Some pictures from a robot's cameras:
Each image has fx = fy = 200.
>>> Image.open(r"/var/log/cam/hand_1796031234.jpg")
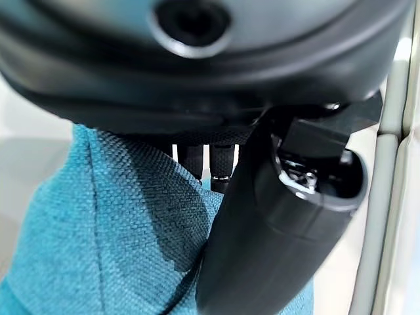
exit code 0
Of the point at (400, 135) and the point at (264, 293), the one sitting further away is the point at (400, 135).
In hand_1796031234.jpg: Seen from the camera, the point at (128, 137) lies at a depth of 0.07 meters.
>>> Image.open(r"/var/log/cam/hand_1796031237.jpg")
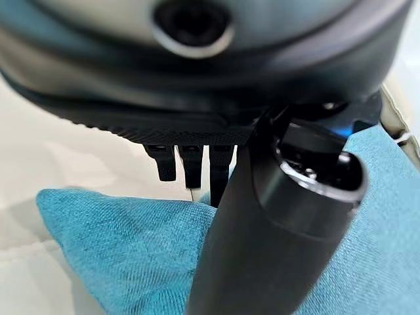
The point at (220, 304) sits 0.09 meters from the camera.
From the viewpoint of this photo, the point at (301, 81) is 0.05 meters away.
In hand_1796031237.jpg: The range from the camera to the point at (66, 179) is 0.16 meters.
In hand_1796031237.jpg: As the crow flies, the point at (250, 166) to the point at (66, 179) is 0.16 meters.
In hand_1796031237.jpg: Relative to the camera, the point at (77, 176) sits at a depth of 0.17 meters.
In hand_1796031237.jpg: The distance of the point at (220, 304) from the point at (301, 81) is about 0.09 meters.
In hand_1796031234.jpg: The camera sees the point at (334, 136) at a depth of 0.06 meters.
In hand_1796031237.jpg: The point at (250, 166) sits 0.07 meters from the camera.
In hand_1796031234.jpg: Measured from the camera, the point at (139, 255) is 0.08 meters away.
